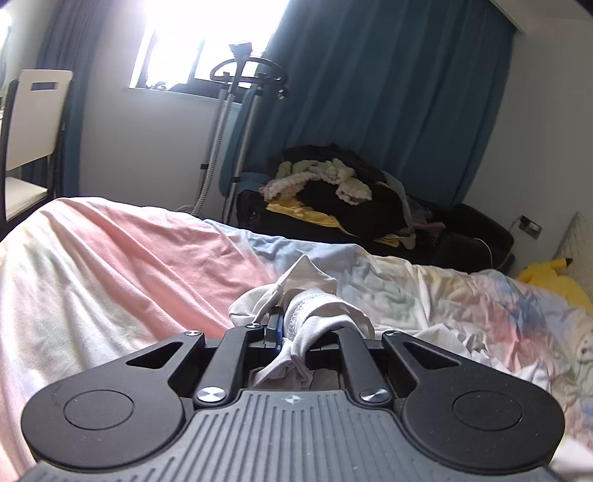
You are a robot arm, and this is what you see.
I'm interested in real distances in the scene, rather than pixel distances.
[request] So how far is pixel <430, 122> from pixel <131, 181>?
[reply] 1.89 m
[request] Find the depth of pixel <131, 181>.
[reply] 1.40 m
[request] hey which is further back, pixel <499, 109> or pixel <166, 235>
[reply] pixel <499, 109>
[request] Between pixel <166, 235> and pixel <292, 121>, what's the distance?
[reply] 1.22 m
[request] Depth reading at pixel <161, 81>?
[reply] 1.27 m
